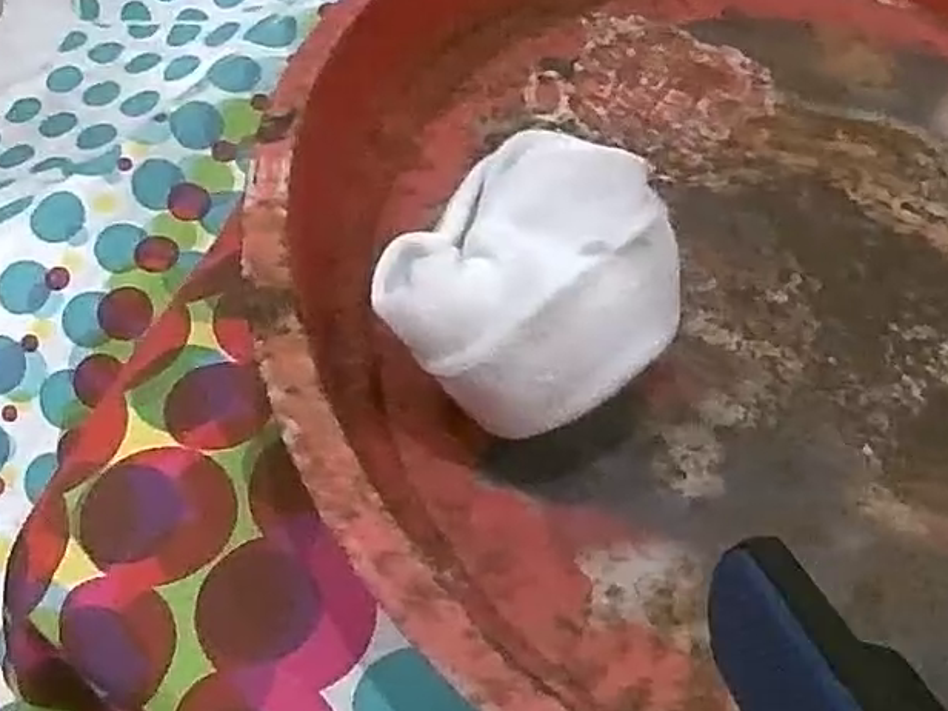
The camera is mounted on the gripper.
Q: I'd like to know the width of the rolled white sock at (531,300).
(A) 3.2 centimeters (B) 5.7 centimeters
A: (B)
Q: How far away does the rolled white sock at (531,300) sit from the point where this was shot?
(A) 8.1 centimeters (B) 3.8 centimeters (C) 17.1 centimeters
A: (C)
